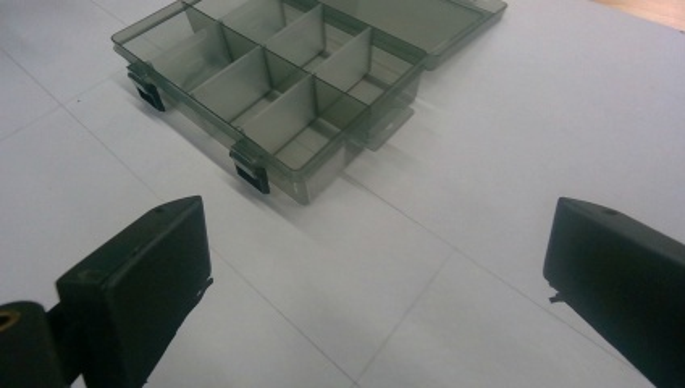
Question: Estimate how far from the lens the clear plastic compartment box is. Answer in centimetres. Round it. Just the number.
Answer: 22

